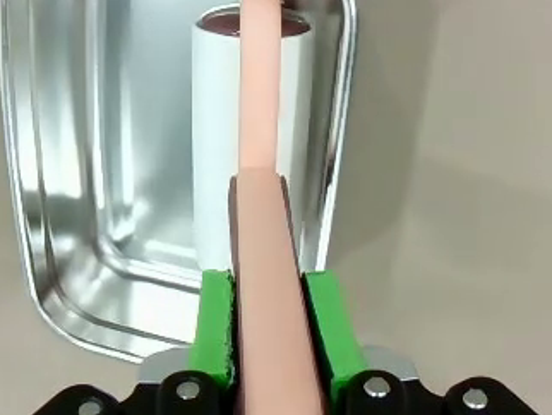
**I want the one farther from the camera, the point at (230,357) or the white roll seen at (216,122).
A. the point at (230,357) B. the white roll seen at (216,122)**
B

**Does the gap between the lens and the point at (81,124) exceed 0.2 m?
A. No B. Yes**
B

